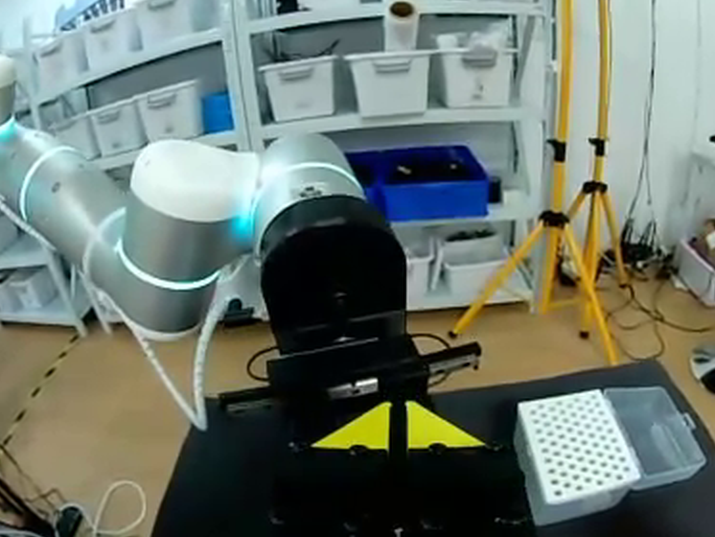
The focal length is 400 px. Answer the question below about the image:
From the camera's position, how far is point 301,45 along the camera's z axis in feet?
5.50

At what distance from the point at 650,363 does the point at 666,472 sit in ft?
0.74

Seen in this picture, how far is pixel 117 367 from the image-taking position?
178.7cm

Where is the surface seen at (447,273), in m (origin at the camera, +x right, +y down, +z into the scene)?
(0.398, 0.021, 1.766)

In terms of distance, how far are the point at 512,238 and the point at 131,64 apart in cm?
202.3

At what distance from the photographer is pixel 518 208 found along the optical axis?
62.38 inches

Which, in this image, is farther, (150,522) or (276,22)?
(276,22)

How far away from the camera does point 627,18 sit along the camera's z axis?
147.8 centimetres

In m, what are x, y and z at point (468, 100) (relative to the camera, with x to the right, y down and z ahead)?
(0.399, -0.620, 1.361)

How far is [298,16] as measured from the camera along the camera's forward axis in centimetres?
124.0

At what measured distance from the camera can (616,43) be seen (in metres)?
1.56

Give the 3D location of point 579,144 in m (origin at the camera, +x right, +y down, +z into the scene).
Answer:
(1.164, -0.659, 1.841)

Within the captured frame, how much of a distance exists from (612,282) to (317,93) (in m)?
1.82

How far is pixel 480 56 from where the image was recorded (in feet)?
4.03

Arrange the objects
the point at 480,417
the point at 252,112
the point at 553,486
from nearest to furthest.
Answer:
1. the point at 553,486
2. the point at 480,417
3. the point at 252,112

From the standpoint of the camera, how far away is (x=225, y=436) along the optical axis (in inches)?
19.08

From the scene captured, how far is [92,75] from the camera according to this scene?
136.7 cm

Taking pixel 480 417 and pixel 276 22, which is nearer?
pixel 480 417

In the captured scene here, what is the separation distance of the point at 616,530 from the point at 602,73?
1.65 m

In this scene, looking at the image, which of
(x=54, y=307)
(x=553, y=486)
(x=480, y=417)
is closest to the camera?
(x=553, y=486)

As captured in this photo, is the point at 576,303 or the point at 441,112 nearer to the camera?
the point at 441,112

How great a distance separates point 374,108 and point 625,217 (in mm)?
1715

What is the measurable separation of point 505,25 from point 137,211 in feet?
4.26
